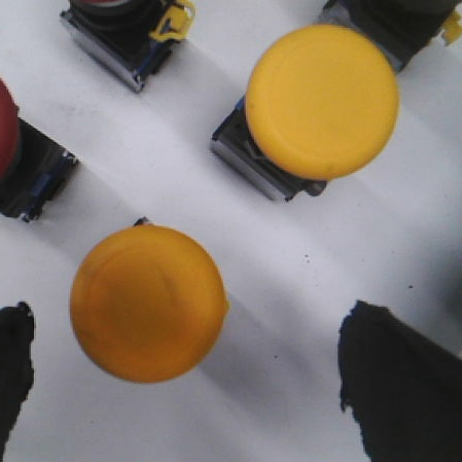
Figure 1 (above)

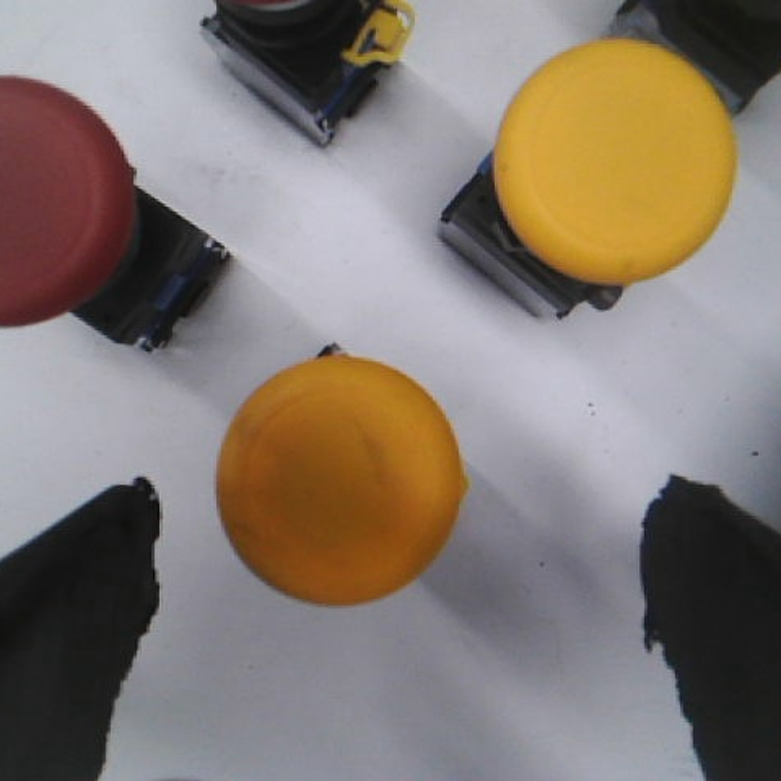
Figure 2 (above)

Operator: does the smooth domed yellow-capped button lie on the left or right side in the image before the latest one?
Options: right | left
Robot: right
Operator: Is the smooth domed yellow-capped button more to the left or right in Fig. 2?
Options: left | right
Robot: right
